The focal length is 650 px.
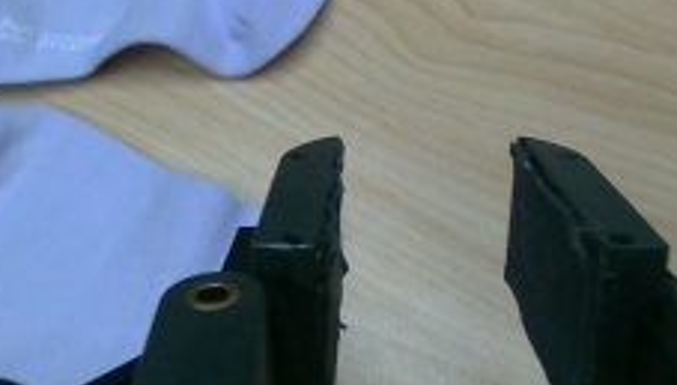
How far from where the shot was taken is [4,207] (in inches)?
7.97

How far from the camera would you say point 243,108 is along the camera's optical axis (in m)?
0.211

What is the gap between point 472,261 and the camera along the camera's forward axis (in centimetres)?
16.9

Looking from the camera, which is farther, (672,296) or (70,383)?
(70,383)

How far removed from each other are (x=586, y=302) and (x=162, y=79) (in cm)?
18.2

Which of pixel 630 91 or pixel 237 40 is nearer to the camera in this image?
pixel 630 91

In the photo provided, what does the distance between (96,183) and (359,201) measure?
8.2cm

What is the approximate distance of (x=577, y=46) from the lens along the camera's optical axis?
7.87 inches

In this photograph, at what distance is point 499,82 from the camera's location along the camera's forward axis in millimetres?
198

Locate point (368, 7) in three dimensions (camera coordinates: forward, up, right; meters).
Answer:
(0.226, 0.066, 0.011)

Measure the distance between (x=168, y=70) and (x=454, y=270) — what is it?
124mm

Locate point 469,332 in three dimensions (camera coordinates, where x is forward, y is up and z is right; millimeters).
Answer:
(159, -34, 32)

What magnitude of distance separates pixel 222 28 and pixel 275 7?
0.020m

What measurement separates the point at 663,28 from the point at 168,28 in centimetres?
16.3

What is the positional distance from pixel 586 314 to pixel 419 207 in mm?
106

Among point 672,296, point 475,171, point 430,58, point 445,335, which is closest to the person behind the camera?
point 672,296

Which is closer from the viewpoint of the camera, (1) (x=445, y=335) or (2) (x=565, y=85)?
(1) (x=445, y=335)

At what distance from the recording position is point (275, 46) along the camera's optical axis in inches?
8.34

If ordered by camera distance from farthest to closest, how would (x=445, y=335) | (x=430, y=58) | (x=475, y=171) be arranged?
(x=430, y=58)
(x=475, y=171)
(x=445, y=335)

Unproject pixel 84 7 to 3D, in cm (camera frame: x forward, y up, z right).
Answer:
(24.9, 7.1, -9.7)

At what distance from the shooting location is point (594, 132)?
0.182 metres

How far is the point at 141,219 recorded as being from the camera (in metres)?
0.194

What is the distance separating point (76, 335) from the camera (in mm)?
177
